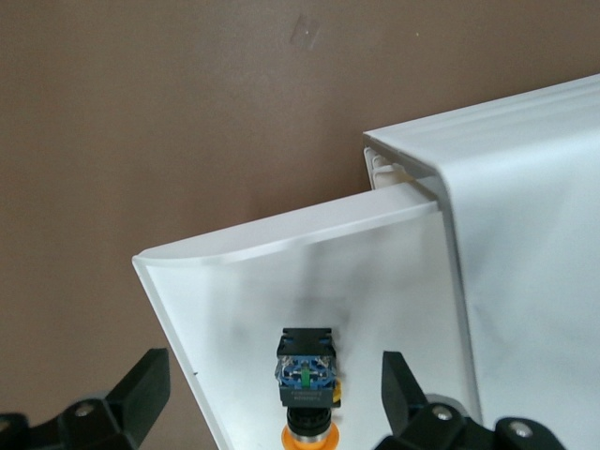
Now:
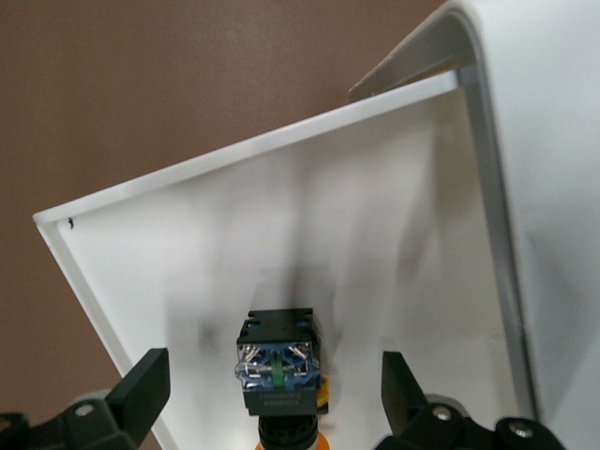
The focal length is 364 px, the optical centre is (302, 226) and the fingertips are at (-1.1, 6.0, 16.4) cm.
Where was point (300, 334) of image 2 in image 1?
[323, 349]
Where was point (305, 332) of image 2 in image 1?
[326, 348]
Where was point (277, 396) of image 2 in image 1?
[305, 393]
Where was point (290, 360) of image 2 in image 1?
[315, 367]
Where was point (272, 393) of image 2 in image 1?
[300, 390]
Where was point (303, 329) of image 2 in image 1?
[325, 346]
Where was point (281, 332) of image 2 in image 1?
[309, 347]
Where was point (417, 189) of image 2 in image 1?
[410, 253]
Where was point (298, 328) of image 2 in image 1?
[321, 345]
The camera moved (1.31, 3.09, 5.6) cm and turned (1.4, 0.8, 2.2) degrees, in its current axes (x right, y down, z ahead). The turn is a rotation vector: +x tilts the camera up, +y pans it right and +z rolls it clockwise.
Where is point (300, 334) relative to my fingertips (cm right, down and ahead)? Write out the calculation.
Match in image 1: (323, 349)
Lens distortion: small
Without the rotation = (323, 349) rotated by (-1.4, -0.8, -2.2) degrees = (323, 358)
Parallax in y = 358 − 334 = 24 px
Pixels from centre = 358 − 226 = 132 px
Depth = (focal length × move down − pixels from centre × move ahead) ÷ parallax = (364 × 3.09 − 132 × 5.6) ÷ 24 = (1124.76 − 739.2) ÷ 24 = 385.56 ÷ 24 = 16.1 cm
Right of the camera = (x − centre x) × depth ÷ focal length = (300 − 302) × 16.1 ÷ 364 = -0.1 cm
Down from the camera = (y − centre y) × depth ÷ focal length = (334 − 226) × 16.1 ÷ 364 = 4.8 cm
From the fingertips = (right, down, depth) − fingertips = (-0.1, 4.8, 16.1) − (-1.1, 6.0, 16.4) = (1.0, -1.2, -0.3) cm
Between the fingers? maybe
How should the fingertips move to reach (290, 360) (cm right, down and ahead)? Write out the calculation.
Match in image 1: (315, 367)
Lens distortion: small
Without the rotation = (315, 367) rotated by (-1.4, -0.8, -2.2) degrees = (316, 377)
Parallax in x = 316 − 290 = 26 px
Pixels from centre = 316 − 302 = 14 px
Depth = (focal length × move right − pixels from centre × move ahead) ÷ parallax = (364 × 1.31 − 14 × 5.6) ÷ 26 = (476.84 − 78.4) ÷ 26 = 398.44 ÷ 26 = 15.3 cm
Right of the camera = (x − centre x) × depth ÷ focal length = (290 − 302) × 15.3 ÷ 364 = -0.5 cm
Down from the camera = (y − centre y) × depth ÷ focal length = (360 − 226) × 15.3 ÷ 364 = 5.6 cm
From the fingertips = (right, down, depth) − fingertips = (-0.5, 5.6, 15.3) − (-1.1, 6.0, 16.4) = (0.6, -0.4, -1.1) cm
Between the fingers? yes
